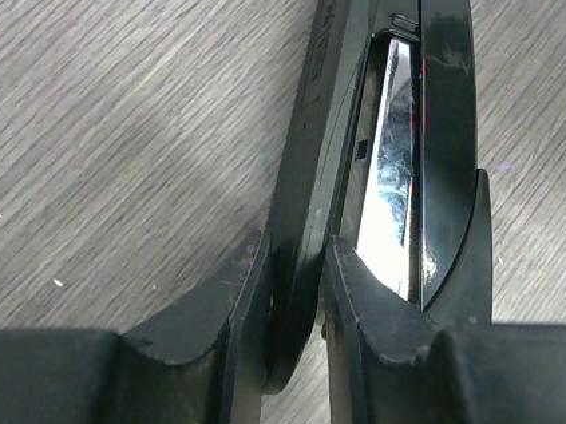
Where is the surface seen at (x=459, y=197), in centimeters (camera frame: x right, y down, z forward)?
(5.3, -0.4, 15.5)

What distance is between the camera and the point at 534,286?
188mm

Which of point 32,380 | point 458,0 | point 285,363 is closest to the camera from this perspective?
point 32,380

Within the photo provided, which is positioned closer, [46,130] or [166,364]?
[166,364]

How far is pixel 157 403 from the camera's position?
4.8cm

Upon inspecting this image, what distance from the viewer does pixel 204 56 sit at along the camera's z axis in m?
0.170

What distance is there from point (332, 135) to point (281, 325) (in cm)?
5.1

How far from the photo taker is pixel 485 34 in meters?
0.188

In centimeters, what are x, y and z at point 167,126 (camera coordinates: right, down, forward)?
(-3.7, -2.7, 16.7)

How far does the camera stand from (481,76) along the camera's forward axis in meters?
0.187

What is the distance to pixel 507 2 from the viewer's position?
0.623 feet

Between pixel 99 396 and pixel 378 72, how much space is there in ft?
0.449

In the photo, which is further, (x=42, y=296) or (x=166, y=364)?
(x=42, y=296)

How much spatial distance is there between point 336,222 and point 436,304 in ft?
0.131

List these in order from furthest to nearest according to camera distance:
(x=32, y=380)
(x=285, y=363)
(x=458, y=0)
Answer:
(x=458, y=0) > (x=285, y=363) > (x=32, y=380)

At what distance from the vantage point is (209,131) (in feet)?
0.557

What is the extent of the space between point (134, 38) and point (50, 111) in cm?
3.5

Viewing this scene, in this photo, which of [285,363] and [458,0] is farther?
[458,0]

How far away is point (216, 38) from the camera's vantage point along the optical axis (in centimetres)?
17.1

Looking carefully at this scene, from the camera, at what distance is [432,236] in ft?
0.501

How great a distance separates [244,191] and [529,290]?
0.109 m

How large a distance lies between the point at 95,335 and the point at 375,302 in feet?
0.214

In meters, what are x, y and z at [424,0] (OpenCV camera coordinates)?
(0.043, -0.064, 0.155)
